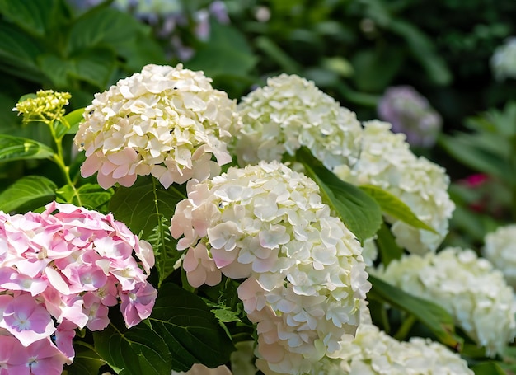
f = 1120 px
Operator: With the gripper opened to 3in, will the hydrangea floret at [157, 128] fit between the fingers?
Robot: No.
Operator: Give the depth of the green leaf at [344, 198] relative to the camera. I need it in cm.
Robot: About 118.9cm.
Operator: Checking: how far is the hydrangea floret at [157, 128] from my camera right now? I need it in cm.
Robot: About 104.3cm.
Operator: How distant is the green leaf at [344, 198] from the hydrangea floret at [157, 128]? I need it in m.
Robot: About 0.245m.
